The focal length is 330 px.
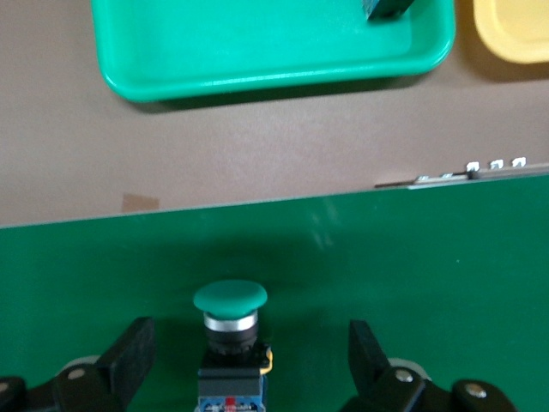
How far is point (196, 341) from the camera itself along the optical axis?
0.635 feet

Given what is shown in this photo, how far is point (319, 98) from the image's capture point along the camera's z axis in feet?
0.848

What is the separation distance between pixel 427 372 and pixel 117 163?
0.861 ft

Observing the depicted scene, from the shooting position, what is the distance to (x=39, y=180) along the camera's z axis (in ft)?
0.862

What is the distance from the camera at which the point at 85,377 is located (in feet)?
0.341

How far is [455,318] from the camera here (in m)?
0.195

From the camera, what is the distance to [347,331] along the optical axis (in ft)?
0.637

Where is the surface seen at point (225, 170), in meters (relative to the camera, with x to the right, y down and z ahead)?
(-0.041, -0.029, 0.262)

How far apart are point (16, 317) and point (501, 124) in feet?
1.181

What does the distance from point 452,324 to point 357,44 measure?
20.8 cm

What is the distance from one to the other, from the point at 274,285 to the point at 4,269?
0.157 meters

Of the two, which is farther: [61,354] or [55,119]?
[55,119]

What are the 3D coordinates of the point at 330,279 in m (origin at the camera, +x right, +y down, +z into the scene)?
(0.031, 0.042, 0.193)

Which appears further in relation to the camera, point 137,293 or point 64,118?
point 64,118

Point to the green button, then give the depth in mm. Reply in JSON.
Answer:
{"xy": [229, 343], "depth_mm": 163}

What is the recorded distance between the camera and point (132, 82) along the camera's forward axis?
0.239 m

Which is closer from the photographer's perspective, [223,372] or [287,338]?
[223,372]

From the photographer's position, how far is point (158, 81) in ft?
0.799
